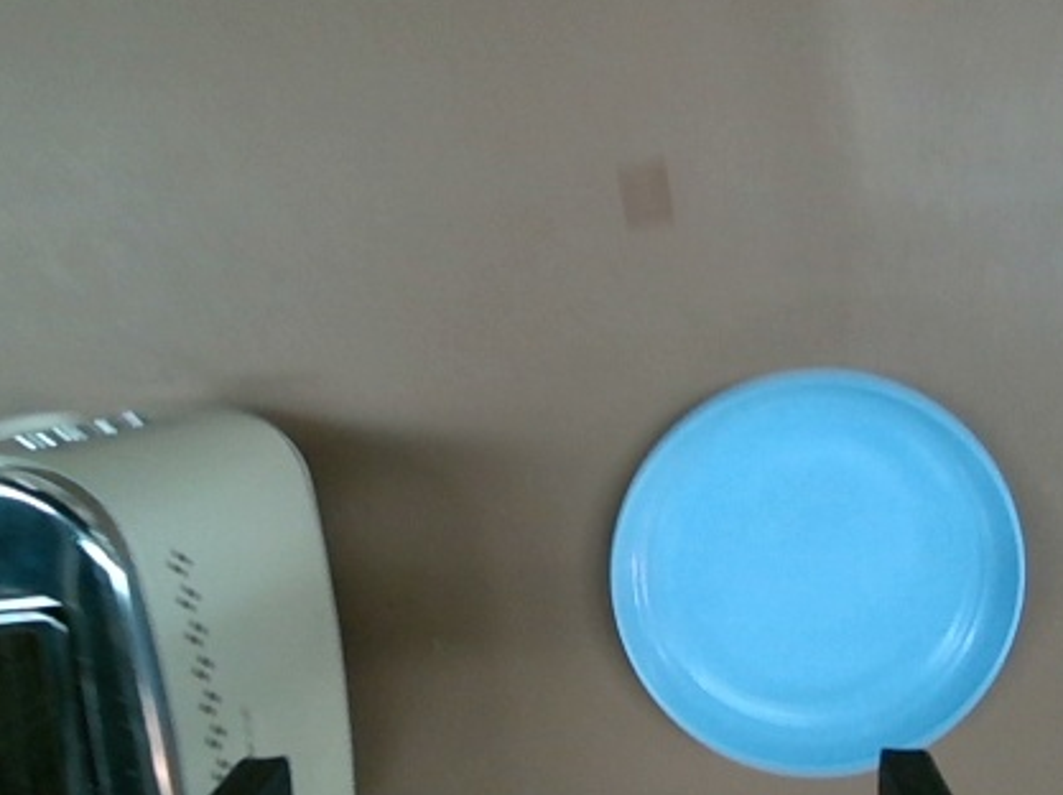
From the point of view of a person staring straight into this camera, is the toaster toward their left or right?

right

Would you need to add to the toaster's x-coordinate to reach the centre's x?

yes

Pushing the blue plate at (819, 566) leftward: does that bring it nearer the image centre?

yes

